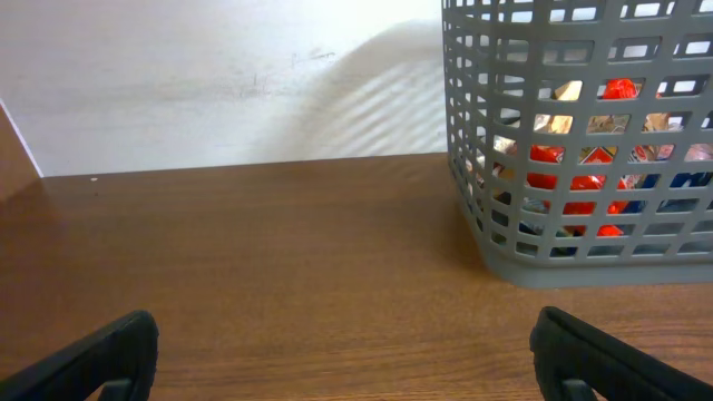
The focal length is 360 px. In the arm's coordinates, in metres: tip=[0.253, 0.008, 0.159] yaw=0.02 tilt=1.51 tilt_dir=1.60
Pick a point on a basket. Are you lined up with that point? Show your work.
Basket: at (565, 234)
Going straight down, the gripper lands: below the image
Gap right in the image ≈ 0.168 m
Gap up in the image ≈ 0.181 m
Image right, in the arm's axes = (cos(yaw), sin(yaw)) = (cos(0.02), sin(0.02)) = (1.000, 0.020)
Image up, in the arm's axes = (-sin(yaw), cos(yaw)) = (-0.020, 1.000)
Move = gap right × image right + gap up × image up = 0.168 × (1.000, 0.020) + 0.181 × (-0.020, 1.000) = (0.164, 0.184) m
Goal = tip + move = (0.253, 0.008) + (0.164, 0.184) = (0.417, 0.192) m
Distance to move = √(0.164² + 0.184²) = 0.246 m
Lined up (within 0.02 m)? 0.246 ≥ 0.02, so no
